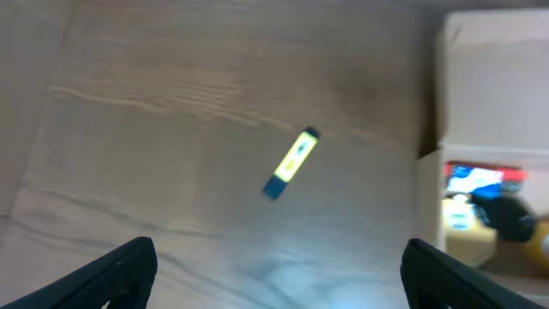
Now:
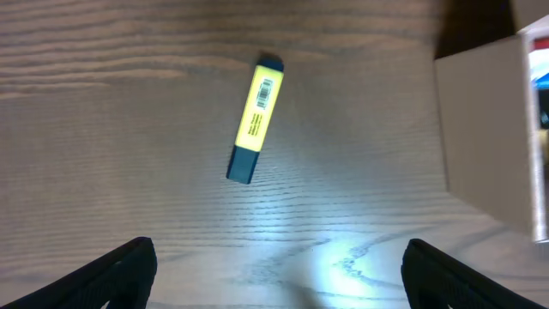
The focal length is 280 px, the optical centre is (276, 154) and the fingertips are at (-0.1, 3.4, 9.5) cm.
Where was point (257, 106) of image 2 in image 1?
[296, 154]
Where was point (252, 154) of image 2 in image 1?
[283, 182]
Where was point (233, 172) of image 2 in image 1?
[267, 190]
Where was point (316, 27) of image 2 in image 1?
[345, 120]
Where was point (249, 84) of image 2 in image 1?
[294, 140]
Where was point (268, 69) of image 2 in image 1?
[309, 135]
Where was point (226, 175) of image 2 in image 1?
[263, 190]
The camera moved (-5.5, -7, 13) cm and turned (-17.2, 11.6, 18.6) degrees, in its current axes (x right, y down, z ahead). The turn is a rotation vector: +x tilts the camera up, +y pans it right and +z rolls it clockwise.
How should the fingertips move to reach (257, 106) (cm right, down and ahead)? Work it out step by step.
Same point in image 1: (296, 154)
Lens distortion: small
With the camera's turn undone = (296, 154) rotated by (17.2, -11.6, -18.6) degrees = (224, 71)
Shift in y = 71 - 106 = -35 px
Pixels from centre = 71 - 154 = -83 px
Depth = (focal length * move down - pixels from centre * move ahead) / shift = (280 * (-7) - (-83) * 13) / (-35) = (-1960 - (-1079)) / (-35) = -881 / (-35) = 25.2 cm
Right of the camera = (x - centre x) * depth / focal length = (257 - 276) * 25.2 / 280 = -1.7 cm
Down from the camera = (y - centre y) * depth / focal length = (106 - 154) * 25.2 / 280 = -4.3 cm
Offset = (right, down, depth) - fingertips = (-1.7, -4.3, 25.2) - (-0.1, 3.4, 9.5) = (-1.6, -7.7, 15.7) cm
Would the fingertips close on that exact spot? no
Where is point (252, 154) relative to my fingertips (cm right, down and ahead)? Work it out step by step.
Same point in image 1: (283, 182)
Lens distortion: small
With the camera's turn undone = (283, 182) rotated by (17.2, -11.6, -18.6) degrees = (221, 104)
Shift in y = 104 - 154 = -50 px
Pixels from centre = 104 - 154 = -50 px
Depth = (focal length * move down - pixels from centre * move ahead) / shift = (280 * (-7) - (-50) * 13) / (-50) = (-1960 - (-650)) / (-50) = -1310 / (-50) = 26.2 cm
Right of the camera = (x - centre x) * depth / focal length = (252 - 276) * 26.2 / 280 = -2.2 cm
Down from the camera = (y - centre y) * depth / focal length = (154 - 154) * 26.2 / 280 = 0.0 cm
Offset = (right, down, depth) - fingertips = (-2.2, 0.0, 26.2) - (-0.1, 3.4, 9.5) = (-2.1, -3.4, 16.7) cm
Would the fingertips close on that exact spot? no
